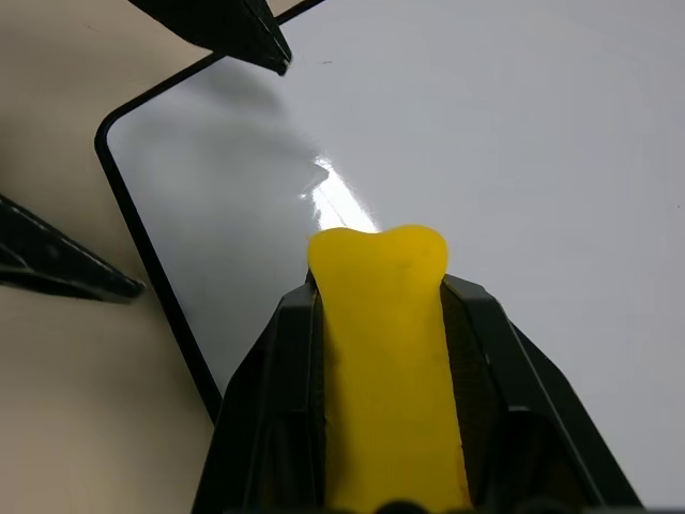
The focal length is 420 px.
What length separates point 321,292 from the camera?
0.092m

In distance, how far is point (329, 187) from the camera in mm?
132

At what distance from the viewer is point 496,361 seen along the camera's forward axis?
66 millimetres

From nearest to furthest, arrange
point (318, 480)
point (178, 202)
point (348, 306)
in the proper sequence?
point (318, 480) → point (348, 306) → point (178, 202)

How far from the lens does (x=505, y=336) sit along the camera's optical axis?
0.232ft

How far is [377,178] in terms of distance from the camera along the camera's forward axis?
13.1 cm

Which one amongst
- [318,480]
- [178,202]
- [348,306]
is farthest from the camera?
[178,202]

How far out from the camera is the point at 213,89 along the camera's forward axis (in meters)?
0.146

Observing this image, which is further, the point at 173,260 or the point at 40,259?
the point at 173,260

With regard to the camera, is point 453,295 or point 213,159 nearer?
point 453,295

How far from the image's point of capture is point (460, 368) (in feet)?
0.260

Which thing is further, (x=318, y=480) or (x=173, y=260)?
(x=173, y=260)

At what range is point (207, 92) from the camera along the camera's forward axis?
5.74 inches

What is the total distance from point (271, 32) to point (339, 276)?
6.9 centimetres

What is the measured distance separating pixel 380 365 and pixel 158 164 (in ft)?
0.326

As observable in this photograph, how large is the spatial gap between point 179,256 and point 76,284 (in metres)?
0.049

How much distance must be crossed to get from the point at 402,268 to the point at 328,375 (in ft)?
0.094

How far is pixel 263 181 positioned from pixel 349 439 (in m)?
0.083

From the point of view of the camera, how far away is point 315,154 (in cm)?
13.6

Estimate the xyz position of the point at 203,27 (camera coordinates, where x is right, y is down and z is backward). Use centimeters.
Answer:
(-3.6, -6.1, -11.2)

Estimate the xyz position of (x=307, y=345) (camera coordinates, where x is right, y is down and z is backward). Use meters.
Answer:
(-0.005, 0.015, -0.071)

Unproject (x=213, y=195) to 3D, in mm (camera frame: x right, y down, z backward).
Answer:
(-39, -19, -133)
